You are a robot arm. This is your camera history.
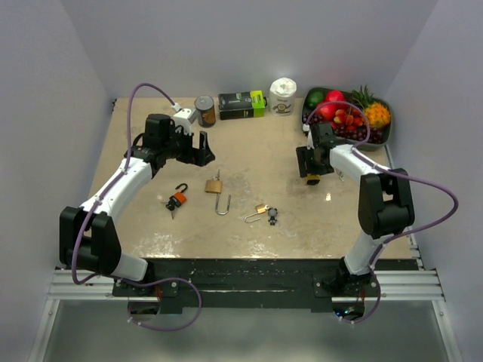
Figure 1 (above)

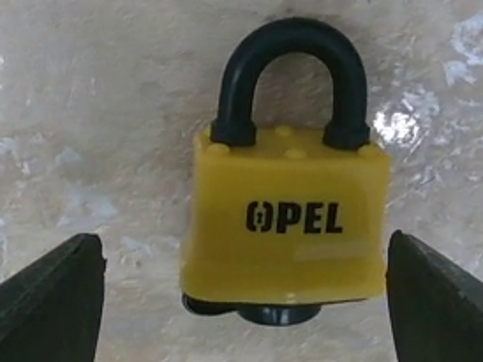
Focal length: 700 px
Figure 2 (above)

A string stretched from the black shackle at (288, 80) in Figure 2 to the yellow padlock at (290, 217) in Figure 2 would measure 3.6 cm.
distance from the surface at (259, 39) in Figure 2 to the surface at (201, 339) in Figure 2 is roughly 9.3 cm
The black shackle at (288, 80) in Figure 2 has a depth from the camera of 16.7 cm.
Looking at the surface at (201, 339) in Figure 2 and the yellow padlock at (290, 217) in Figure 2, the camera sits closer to the yellow padlock at (290, 217) in Figure 2.
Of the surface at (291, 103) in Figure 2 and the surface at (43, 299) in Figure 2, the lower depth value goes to the surface at (43, 299) in Figure 2.
